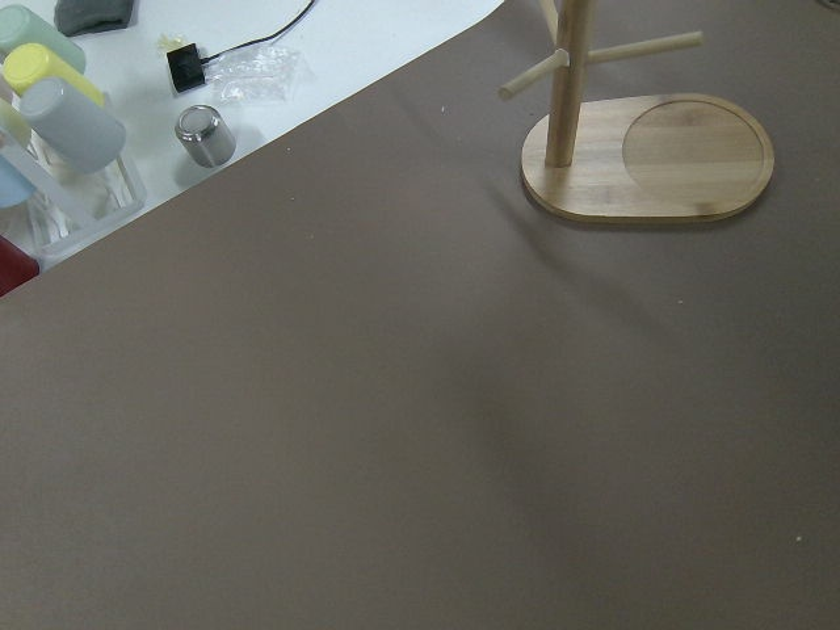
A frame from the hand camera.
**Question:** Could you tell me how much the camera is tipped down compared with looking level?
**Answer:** roughly 64 deg

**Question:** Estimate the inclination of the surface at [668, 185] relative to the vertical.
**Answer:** roughly 90 deg

